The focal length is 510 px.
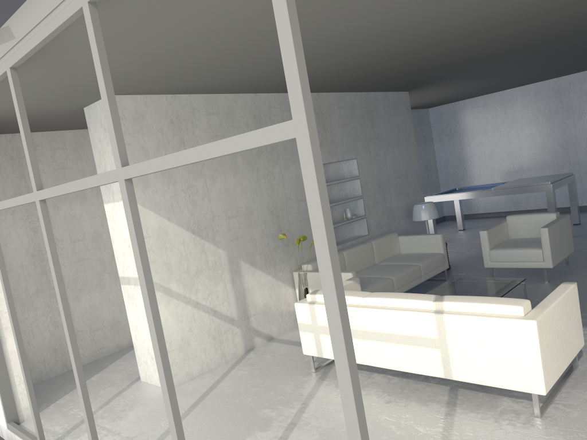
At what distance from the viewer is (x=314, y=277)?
522 centimetres

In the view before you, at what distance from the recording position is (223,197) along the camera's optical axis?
4.87m

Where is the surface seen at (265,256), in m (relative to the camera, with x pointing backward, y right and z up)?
(-5.21, -0.28, -0.37)

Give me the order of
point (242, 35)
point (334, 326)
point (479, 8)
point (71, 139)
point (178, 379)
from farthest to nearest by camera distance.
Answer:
1. point (71, 139)
2. point (178, 379)
3. point (479, 8)
4. point (242, 35)
5. point (334, 326)

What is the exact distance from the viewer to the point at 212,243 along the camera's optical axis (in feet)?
15.6

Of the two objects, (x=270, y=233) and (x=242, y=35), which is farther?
(x=270, y=233)

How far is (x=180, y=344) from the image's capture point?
4428 millimetres

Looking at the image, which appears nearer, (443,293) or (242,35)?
(242,35)

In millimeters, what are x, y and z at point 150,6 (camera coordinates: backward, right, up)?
(-2354, -662, 992)

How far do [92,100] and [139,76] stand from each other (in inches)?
30.1

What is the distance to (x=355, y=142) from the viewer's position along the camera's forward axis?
21.0 ft

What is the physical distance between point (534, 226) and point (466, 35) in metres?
2.80

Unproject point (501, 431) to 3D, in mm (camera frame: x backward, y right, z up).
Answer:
(-2856, 1171, -1187)

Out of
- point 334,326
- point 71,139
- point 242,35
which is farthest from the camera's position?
point 71,139

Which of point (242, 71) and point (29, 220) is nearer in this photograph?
point (242, 71)

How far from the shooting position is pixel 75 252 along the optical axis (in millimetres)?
5454

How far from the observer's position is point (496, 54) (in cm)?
544

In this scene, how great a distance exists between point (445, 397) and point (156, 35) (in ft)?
9.38

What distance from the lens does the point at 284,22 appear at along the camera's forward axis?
52.6 inches

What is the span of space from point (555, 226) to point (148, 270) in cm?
486

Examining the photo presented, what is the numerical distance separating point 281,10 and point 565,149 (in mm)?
9532

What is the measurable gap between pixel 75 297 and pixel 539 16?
201 inches

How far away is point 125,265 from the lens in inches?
175
